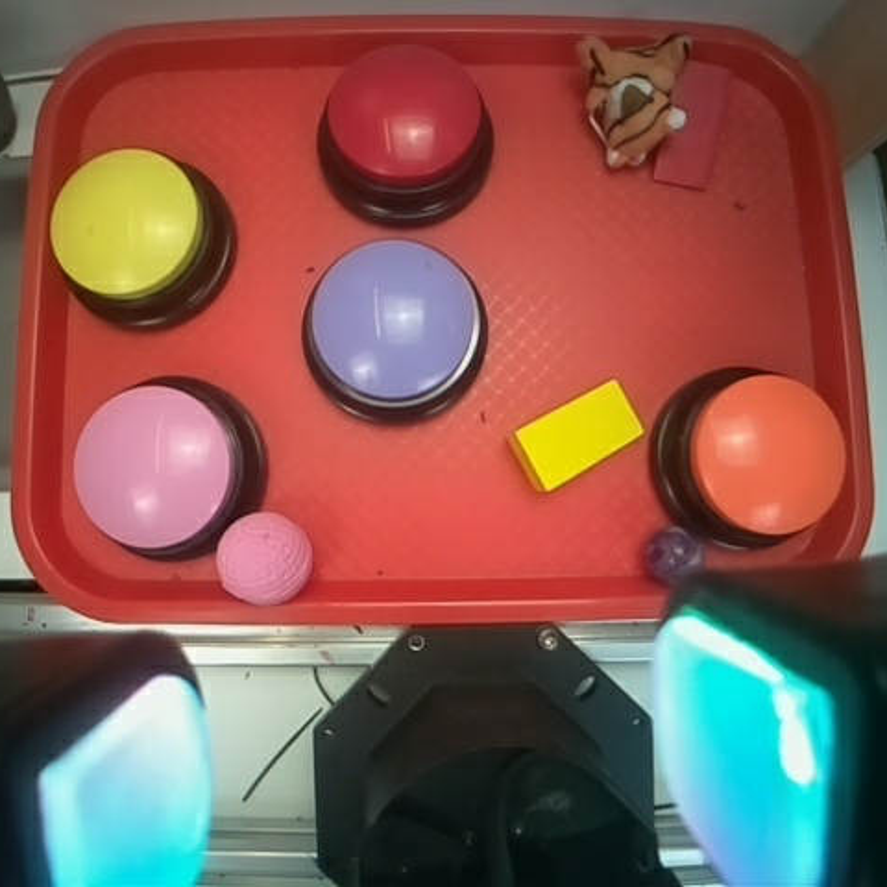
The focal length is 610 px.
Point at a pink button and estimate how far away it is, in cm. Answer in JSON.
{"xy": [159, 468], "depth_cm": 25.1}
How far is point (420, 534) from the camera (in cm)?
28.5
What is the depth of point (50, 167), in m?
0.278
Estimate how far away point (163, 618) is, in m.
0.267
